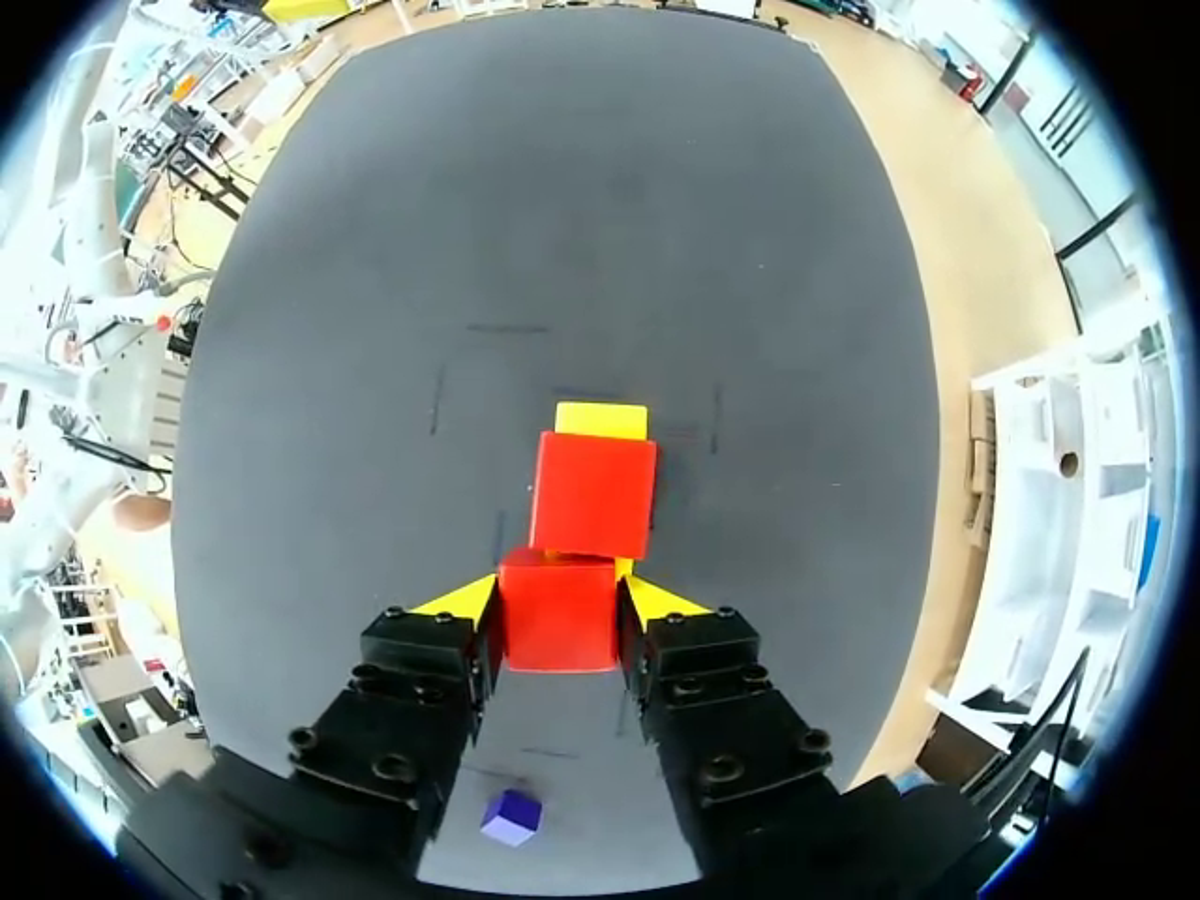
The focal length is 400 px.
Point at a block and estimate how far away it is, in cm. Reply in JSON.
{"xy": [593, 482], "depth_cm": 9.8}
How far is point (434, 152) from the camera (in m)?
0.257
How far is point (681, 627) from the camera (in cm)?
7.5
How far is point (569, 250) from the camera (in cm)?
23.3
